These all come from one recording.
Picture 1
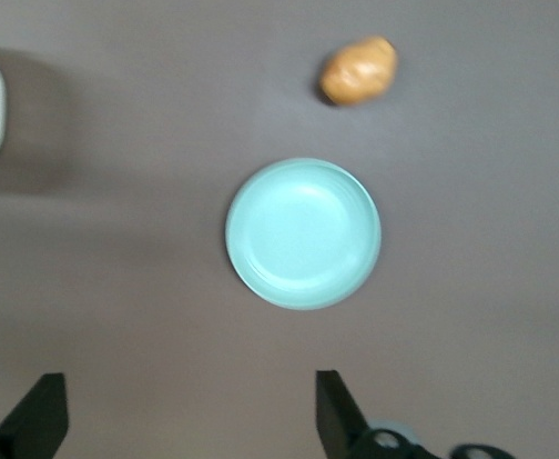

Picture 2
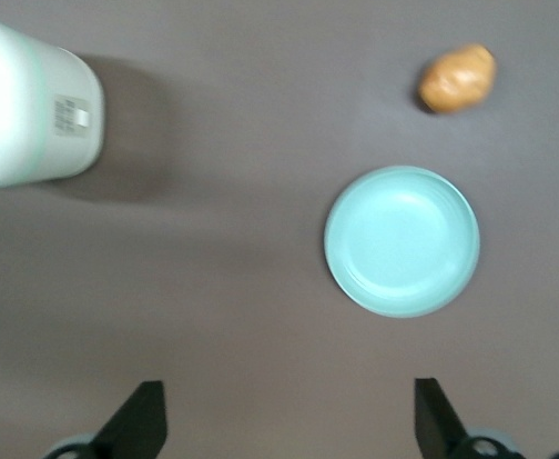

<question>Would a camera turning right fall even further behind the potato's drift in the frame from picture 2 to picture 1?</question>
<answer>yes</answer>
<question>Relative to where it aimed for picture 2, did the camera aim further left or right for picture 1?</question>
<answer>right</answer>
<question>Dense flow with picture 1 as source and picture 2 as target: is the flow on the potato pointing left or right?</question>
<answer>right</answer>
